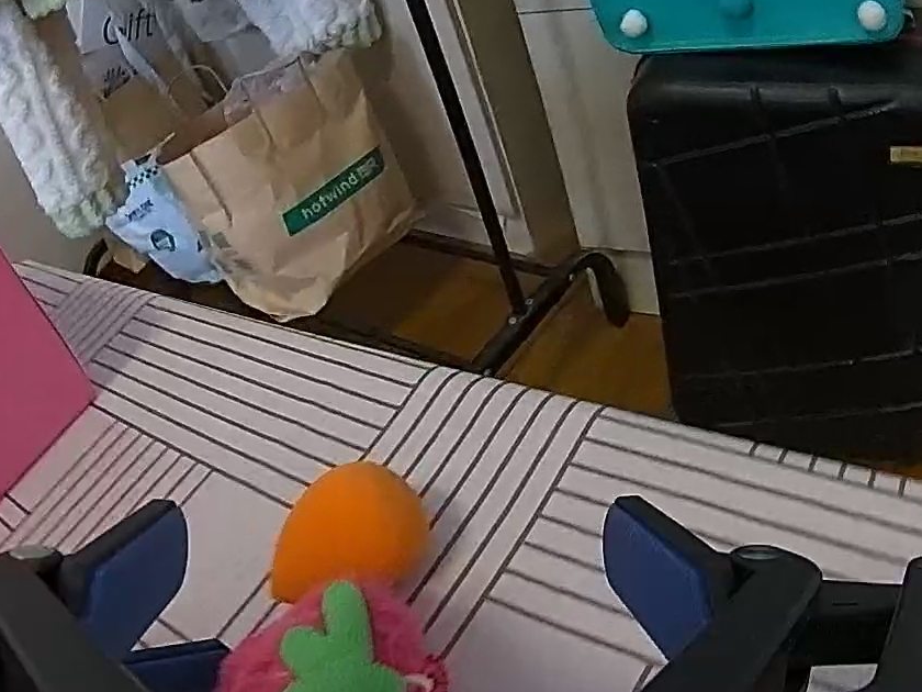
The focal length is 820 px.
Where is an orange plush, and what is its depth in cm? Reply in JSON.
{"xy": [353, 535], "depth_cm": 22.4}
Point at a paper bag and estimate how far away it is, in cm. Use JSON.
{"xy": [293, 194], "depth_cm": 114.4}
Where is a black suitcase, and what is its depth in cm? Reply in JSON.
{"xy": [809, 249], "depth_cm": 69.9}
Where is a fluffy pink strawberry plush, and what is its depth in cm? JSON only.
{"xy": [337, 678], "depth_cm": 18.3}
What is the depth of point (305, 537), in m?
0.227
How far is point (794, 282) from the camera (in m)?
0.731
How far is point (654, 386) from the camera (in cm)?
111.7
